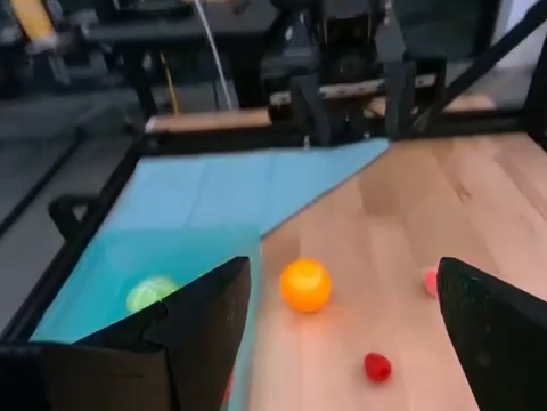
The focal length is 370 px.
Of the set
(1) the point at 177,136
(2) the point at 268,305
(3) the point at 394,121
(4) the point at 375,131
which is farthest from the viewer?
(1) the point at 177,136

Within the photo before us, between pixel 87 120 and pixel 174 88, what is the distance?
83.8 centimetres

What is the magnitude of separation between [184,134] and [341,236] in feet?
1.35

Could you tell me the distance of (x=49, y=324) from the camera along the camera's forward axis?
362 millimetres

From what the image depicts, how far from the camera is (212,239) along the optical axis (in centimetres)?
42.9

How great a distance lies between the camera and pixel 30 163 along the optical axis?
2.54 meters

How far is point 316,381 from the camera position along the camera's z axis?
338mm

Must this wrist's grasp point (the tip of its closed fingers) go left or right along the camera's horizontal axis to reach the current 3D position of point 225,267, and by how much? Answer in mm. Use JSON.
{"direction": "left", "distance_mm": 34}

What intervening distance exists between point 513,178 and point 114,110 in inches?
123.46

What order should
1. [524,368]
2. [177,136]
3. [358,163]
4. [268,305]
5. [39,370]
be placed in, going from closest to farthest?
[39,370]
[524,368]
[268,305]
[358,163]
[177,136]

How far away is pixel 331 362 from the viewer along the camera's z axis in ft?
1.15

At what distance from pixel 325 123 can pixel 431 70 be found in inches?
4.83

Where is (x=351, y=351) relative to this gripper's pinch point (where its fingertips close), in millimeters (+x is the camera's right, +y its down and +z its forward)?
(56, 123, 248)

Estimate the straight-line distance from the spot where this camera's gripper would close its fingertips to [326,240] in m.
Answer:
0.38

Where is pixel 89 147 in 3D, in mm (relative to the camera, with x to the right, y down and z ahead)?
(-1241, -391, 2641)

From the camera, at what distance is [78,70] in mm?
2609

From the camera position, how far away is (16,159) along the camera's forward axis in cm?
262.1

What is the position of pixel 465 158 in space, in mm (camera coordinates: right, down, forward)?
(326, -81, 596)

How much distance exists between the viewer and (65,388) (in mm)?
40

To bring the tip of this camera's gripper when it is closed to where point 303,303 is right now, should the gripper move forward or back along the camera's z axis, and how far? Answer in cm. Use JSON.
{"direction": "forward", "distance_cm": 27.4}

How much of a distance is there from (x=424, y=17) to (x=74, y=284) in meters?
3.54

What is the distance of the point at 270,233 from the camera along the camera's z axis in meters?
0.51

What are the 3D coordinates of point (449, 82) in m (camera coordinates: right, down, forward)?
(0.306, -0.213, 0.612)

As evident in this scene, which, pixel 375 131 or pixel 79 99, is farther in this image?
pixel 79 99

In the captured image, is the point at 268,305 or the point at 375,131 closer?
the point at 268,305

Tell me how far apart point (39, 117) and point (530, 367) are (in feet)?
12.18

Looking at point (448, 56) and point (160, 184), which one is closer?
point (448, 56)
